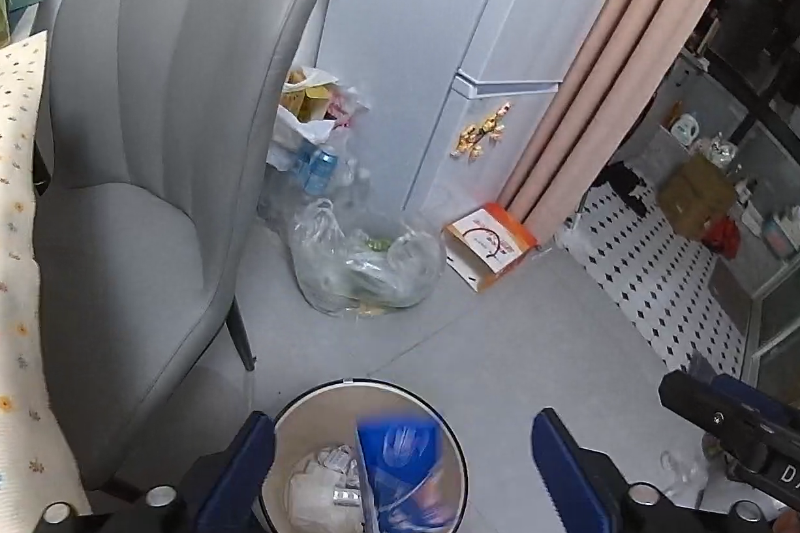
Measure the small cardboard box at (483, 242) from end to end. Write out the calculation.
Physical size ≈ 21.6 cm
Opposite edges: (460, 219), (510, 269)
Apparent size = √((510 − 460)² + (269 − 219)²) = 71 px
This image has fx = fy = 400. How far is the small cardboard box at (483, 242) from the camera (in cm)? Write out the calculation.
Depth = focal length × physical size / apparent size = 400 × 21.6 / 71 = 121.7 cm
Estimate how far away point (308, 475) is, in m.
0.604
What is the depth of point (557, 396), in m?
1.080
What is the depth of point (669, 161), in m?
2.100
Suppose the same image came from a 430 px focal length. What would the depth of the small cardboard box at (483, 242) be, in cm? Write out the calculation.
Depth = focal length × physical size / apparent size = 430 × 21.6 / 71 = 130.8 cm
